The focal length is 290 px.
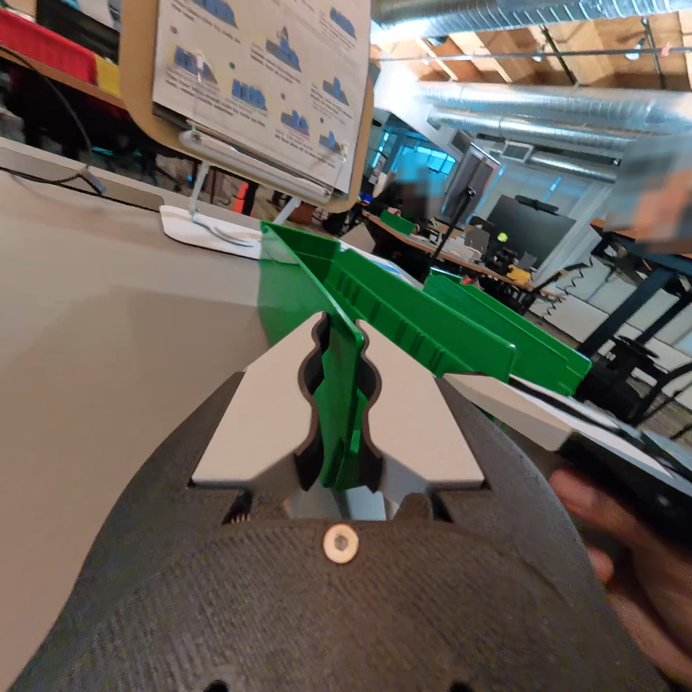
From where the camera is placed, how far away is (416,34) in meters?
3.653

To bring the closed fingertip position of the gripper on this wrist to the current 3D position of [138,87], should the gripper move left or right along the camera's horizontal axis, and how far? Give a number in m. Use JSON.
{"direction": "left", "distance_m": 0.233}

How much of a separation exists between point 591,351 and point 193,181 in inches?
174.41

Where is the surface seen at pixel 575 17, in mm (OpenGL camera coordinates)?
(1823, 2607, -2307)

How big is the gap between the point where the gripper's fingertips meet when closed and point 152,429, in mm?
145

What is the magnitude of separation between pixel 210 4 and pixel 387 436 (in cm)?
53.3

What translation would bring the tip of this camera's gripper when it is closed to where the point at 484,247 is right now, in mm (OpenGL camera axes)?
(1838, 1296, -3708)

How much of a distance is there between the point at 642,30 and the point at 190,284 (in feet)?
18.782

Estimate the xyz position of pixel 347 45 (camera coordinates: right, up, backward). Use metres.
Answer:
(0.003, 0.469, -0.453)

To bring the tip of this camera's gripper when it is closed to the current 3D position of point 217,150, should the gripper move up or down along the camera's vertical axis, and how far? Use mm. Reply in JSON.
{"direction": "up", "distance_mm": 234}

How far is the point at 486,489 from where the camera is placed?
0.207ft

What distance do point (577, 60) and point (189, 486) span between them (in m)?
6.165

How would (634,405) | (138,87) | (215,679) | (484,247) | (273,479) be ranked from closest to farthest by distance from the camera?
(215,679) < (273,479) < (138,87) < (634,405) < (484,247)

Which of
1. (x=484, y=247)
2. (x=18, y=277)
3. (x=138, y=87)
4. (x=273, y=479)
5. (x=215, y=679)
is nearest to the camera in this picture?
(x=215, y=679)

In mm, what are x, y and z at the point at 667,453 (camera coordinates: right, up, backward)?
(161, -54, -145)

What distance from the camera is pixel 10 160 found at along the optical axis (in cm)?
41.8

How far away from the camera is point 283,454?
0.069m

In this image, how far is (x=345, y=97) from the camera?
462mm

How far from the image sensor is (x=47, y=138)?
1.778m

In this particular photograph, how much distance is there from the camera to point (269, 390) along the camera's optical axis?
0.088m

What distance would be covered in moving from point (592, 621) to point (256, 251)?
56.3 centimetres

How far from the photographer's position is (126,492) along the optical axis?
0.202 feet

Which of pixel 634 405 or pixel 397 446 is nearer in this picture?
pixel 397 446

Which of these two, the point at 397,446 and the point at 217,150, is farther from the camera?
the point at 217,150

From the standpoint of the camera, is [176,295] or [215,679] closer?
[215,679]

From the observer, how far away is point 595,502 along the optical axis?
13.5 centimetres

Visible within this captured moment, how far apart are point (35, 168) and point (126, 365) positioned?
0.459 m
